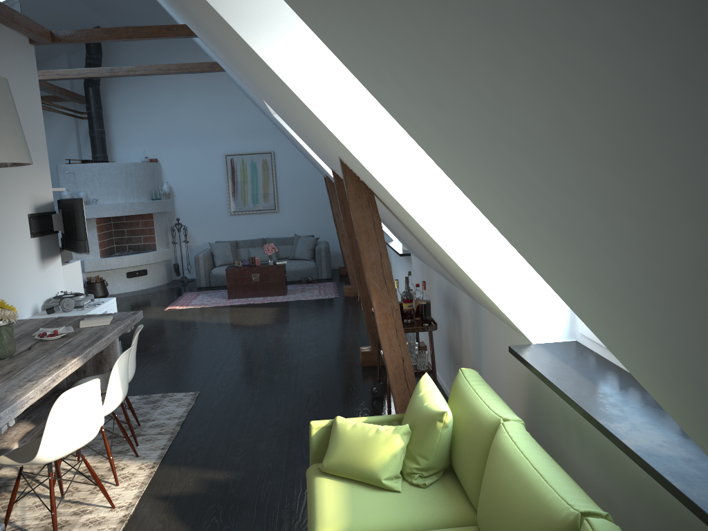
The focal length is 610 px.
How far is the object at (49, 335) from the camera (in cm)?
422.7
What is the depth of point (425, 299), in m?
4.207
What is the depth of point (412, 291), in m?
4.598
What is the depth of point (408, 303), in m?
4.290
